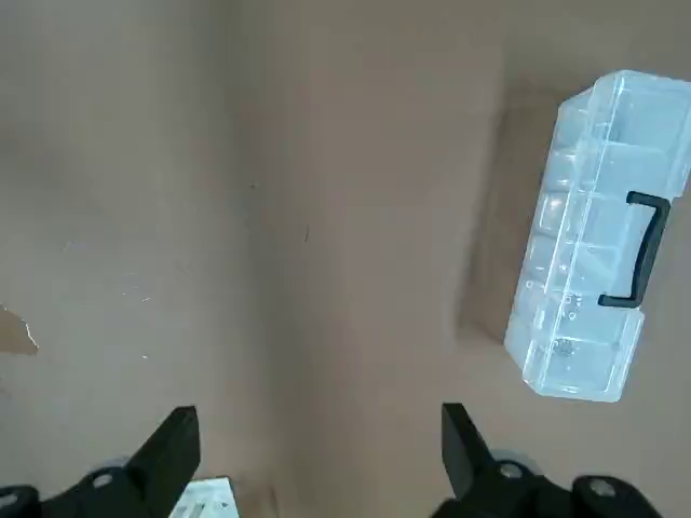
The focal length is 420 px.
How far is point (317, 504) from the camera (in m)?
0.659
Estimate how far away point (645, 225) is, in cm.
47.6
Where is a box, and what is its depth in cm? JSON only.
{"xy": [598, 237], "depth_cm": 48.3}
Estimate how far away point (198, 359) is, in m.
0.622
